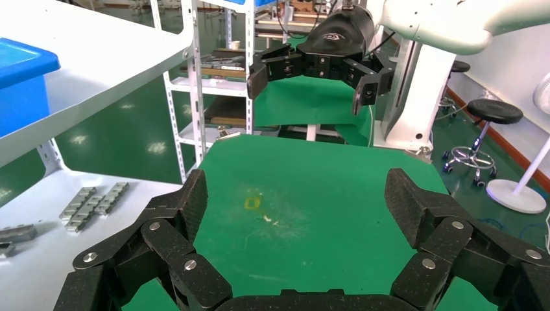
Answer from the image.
[INFO] deeper of the spot at pixel (444, 120) and the spot at pixel (424, 175): the spot at pixel (444, 120)
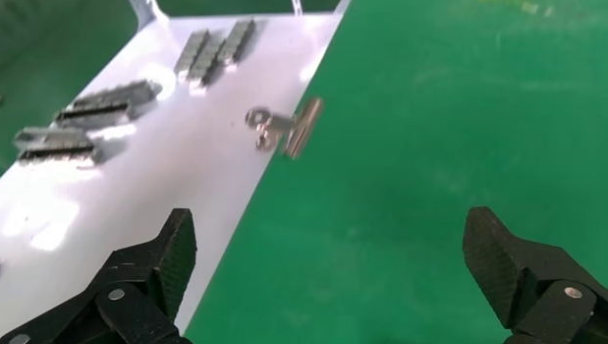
[INFO] deeper of the spot at pixel (38, 204) and the spot at pixel (539, 263): the spot at pixel (38, 204)
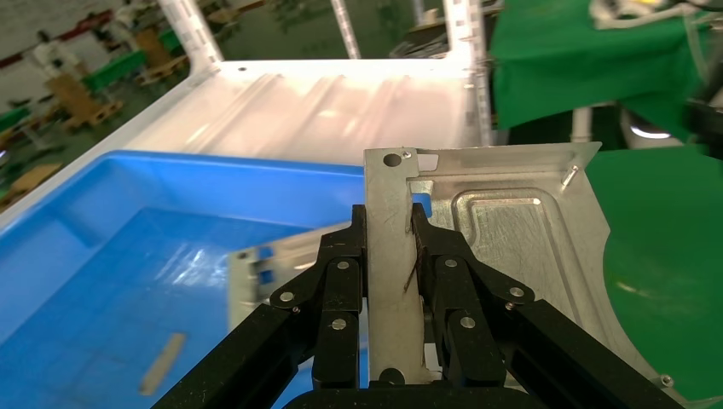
[INFO] deeper of the spot at pixel (82, 356) and the spot at pixel (672, 189): the spot at pixel (672, 189)
